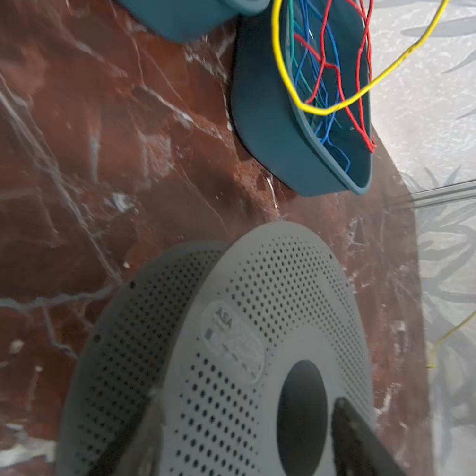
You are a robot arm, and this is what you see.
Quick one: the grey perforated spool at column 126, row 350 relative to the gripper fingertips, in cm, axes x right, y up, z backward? (-5.9, -0.4, -6.6)
